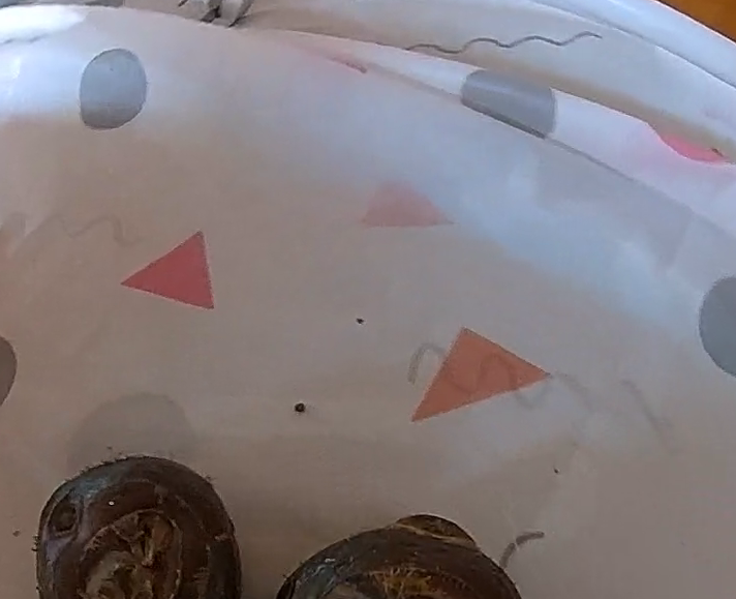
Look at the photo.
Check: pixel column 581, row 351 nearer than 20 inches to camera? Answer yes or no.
yes
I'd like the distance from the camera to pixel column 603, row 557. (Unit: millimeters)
126
